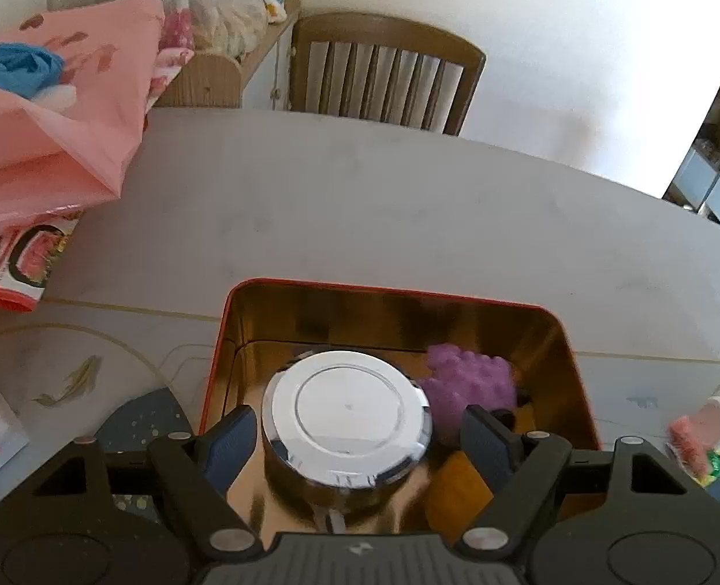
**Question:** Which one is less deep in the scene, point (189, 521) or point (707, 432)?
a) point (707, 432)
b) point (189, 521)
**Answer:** b) point (189, 521)

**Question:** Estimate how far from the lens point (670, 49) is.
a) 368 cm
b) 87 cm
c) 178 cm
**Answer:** b) 87 cm

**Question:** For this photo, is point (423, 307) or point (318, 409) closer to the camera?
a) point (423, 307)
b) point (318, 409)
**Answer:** b) point (318, 409)

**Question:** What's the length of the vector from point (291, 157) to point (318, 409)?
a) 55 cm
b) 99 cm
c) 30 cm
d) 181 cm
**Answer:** c) 30 cm

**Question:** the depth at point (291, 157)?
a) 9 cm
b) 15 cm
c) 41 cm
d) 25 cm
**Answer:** c) 41 cm

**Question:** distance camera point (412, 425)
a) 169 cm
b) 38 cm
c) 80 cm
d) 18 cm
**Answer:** d) 18 cm

